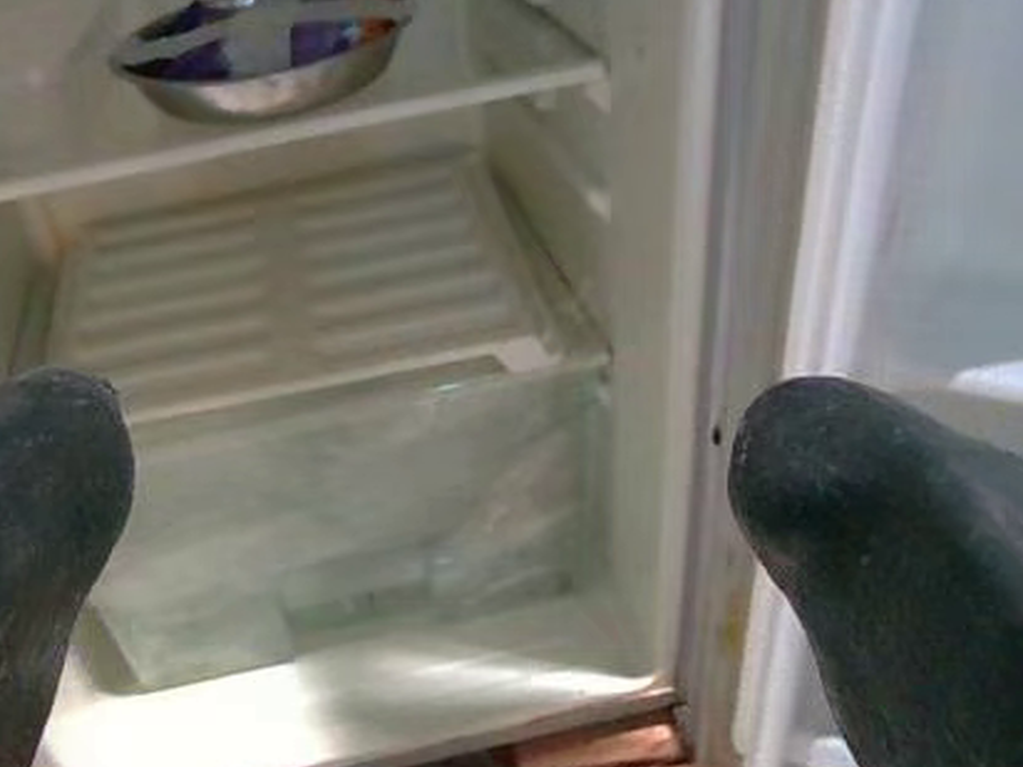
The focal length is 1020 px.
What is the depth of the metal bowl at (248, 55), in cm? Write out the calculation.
Real size: about 14.2 cm
Edges: (132, 82), (410, 18)
Size in pixels = sqrt((410 - 132)^2 + (82 - 18)^2) = 285 px
Depth = focal length * real size / size in pixels = 1020 * 14.2 / 285 = 50.8 cm
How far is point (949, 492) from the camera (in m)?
0.072
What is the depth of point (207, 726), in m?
0.683
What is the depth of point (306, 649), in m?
0.714
